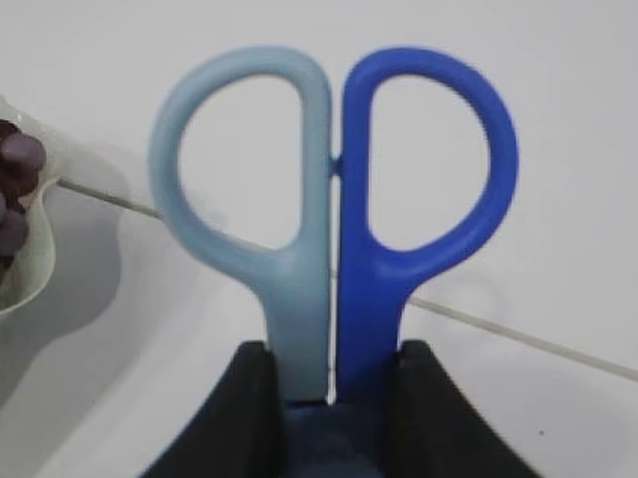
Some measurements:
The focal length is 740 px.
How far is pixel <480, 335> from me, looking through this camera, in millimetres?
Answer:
298 millimetres
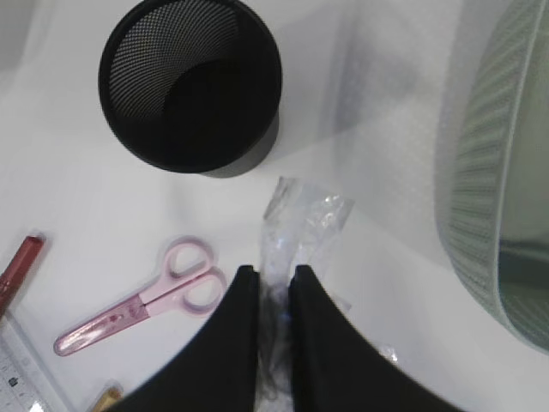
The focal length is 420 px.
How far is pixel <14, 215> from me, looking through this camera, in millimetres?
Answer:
295 millimetres
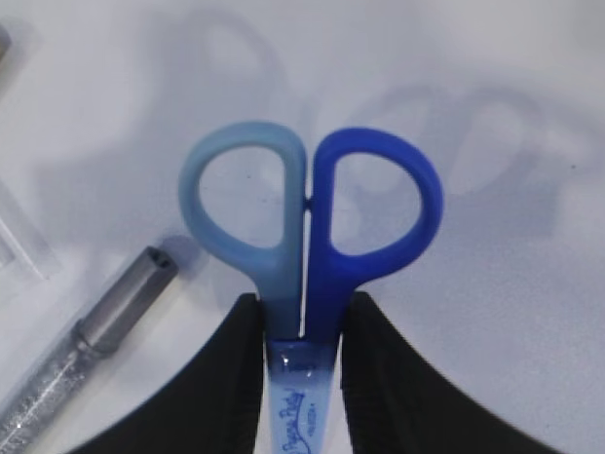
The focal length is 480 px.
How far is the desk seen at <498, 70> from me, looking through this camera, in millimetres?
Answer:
135 millimetres
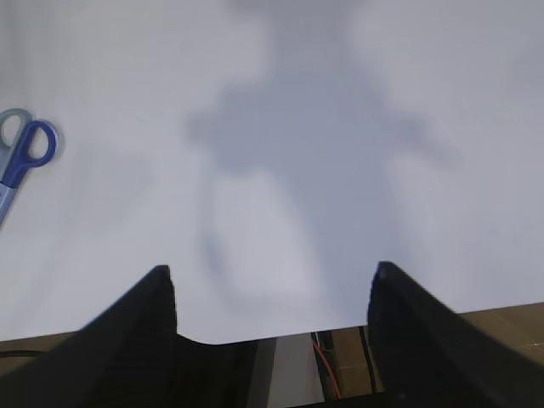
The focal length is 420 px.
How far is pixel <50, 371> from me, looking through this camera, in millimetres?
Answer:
70 millimetres
